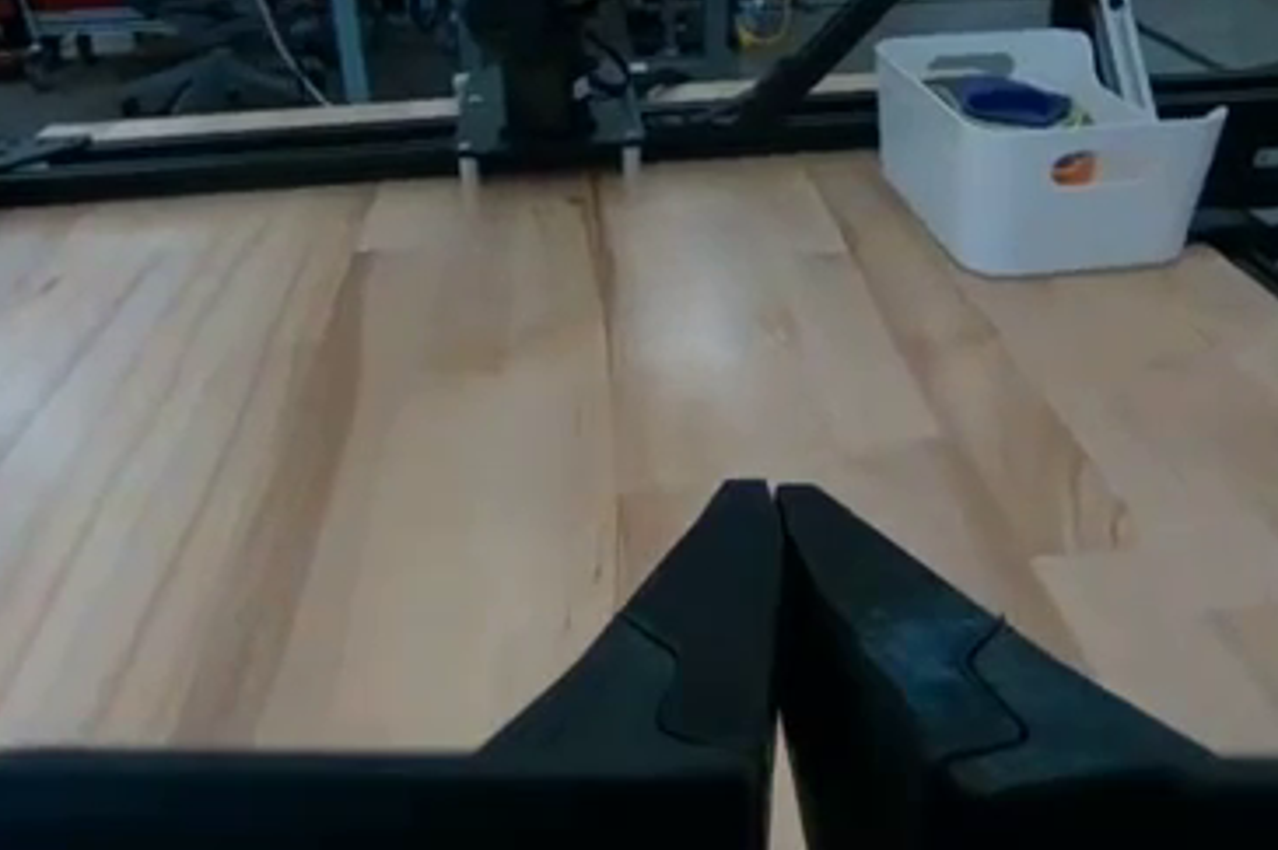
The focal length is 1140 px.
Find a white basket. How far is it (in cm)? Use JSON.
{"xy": [1020, 215], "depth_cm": 57.0}
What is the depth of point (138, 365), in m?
0.54
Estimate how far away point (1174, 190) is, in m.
0.58
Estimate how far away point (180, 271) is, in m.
0.63
